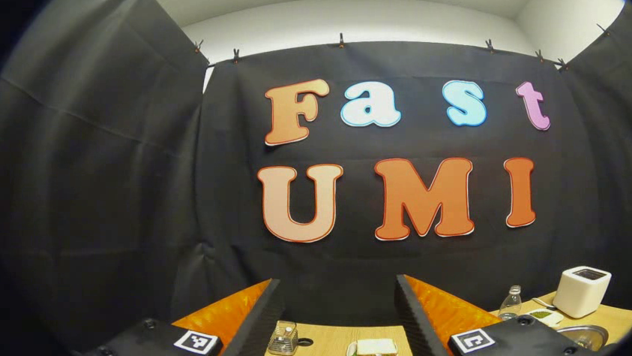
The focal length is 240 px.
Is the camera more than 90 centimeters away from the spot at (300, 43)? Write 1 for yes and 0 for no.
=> 1
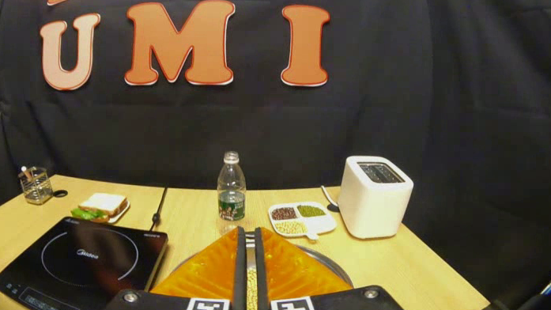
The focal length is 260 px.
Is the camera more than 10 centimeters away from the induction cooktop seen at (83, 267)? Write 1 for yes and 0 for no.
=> 1
